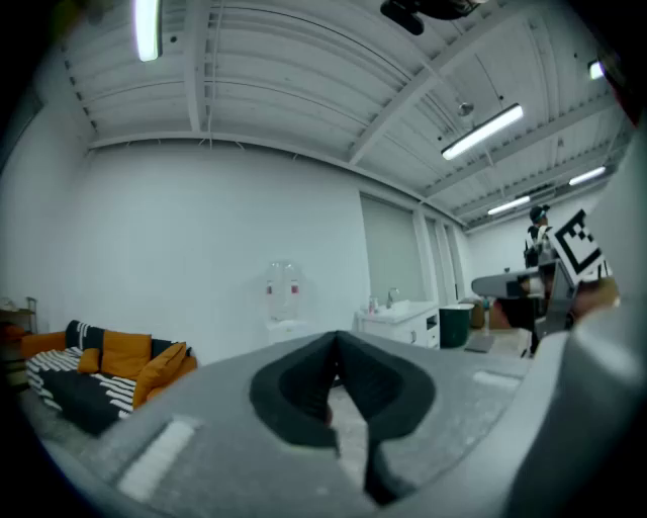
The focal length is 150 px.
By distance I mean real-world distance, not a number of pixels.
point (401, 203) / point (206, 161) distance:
130.7 inches
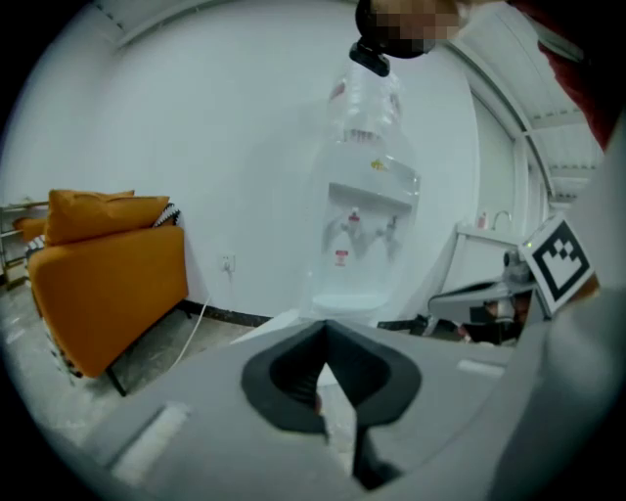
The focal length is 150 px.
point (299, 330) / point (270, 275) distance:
24.7 inches
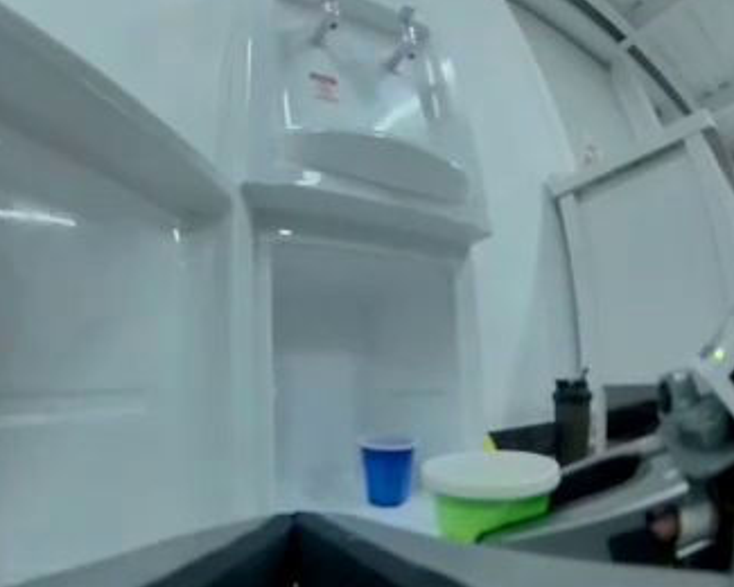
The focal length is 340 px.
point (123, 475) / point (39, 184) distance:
6.6 inches
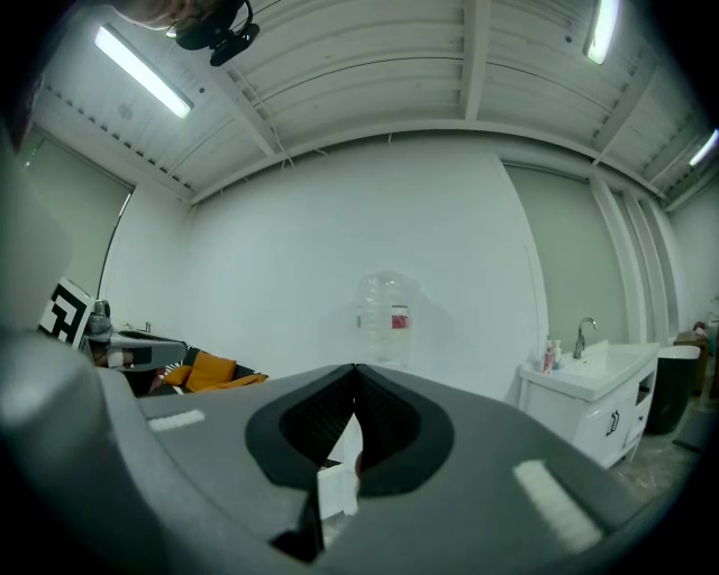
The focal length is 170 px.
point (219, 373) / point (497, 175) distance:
113.0 inches
